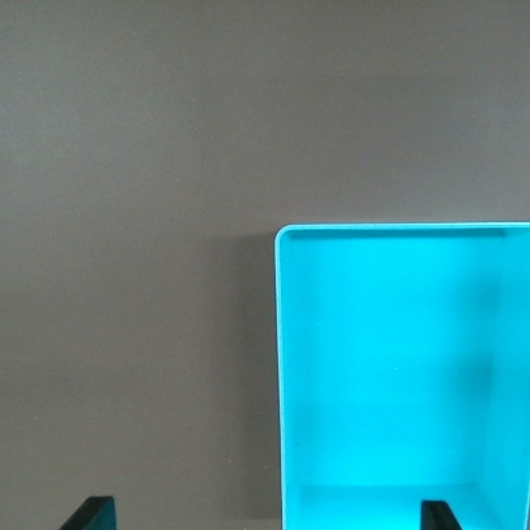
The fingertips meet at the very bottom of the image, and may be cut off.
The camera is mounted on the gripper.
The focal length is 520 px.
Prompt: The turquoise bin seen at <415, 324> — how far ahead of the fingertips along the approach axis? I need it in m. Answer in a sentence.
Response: Along the gripper's pointing direction, the turquoise bin seen at <415, 324> lies ahead of the fingertips by 0.393m.

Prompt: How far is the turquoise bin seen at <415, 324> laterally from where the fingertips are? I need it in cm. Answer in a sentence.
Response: Relative to the jaws, the side-to-side position of the turquoise bin seen at <415, 324> is 13.0cm to the right.

